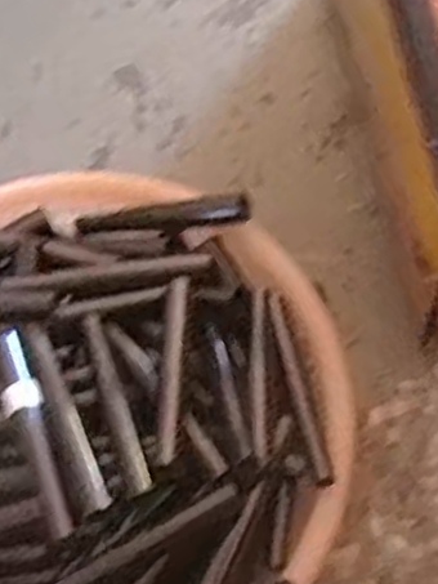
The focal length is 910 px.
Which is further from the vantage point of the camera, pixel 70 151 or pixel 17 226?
pixel 70 151

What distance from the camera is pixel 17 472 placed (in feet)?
2.00

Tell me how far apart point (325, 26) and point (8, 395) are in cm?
51.6

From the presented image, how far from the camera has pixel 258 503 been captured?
1.918ft

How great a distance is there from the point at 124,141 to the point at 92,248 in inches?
8.57

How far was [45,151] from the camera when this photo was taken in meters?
0.90

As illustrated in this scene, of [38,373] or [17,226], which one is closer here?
[38,373]

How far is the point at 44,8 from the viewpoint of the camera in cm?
97.2

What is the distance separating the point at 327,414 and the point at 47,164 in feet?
1.35

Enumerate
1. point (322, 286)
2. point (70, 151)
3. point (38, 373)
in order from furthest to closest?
point (70, 151) > point (322, 286) > point (38, 373)

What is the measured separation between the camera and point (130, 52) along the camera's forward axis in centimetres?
93.6

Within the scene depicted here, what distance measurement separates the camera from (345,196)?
0.85m

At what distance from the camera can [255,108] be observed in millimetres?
905

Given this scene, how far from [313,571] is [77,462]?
16.8 cm

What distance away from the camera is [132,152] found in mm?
882

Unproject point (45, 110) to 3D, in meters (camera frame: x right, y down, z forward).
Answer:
(-0.166, -0.173, 0.925)

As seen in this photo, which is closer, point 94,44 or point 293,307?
point 293,307

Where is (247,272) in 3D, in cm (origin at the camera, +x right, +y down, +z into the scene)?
(2.3, -1.4, 70.4)

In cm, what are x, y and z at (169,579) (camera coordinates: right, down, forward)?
(-3.2, 18.4, 57.2)

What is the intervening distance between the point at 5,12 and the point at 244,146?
0.29m

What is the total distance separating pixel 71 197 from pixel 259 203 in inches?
7.54

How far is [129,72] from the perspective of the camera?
92.1 cm

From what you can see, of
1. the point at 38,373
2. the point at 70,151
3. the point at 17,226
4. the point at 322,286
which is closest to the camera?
the point at 38,373
